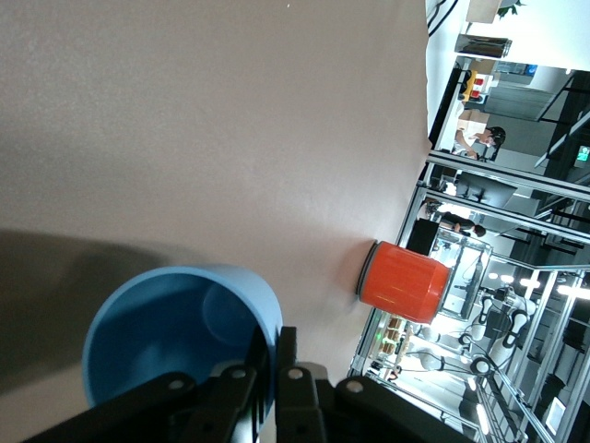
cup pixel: (176, 323)
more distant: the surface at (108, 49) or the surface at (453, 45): surface at (453, 45)
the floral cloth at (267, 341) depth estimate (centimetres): floral cloth not visible
